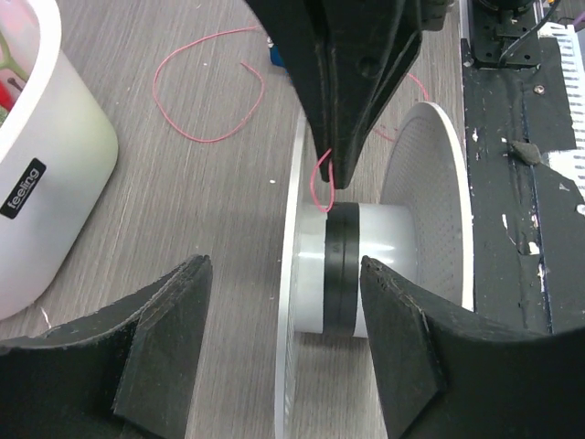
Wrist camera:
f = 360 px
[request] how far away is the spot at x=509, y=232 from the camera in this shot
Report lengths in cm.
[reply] 32.8 cm.
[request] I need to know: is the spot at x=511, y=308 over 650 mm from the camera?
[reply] No.
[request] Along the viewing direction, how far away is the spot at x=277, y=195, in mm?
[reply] 351 mm.
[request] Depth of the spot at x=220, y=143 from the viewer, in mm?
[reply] 374 mm.
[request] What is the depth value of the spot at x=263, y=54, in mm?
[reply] 415 mm.
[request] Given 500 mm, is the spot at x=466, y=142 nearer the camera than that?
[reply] Yes.
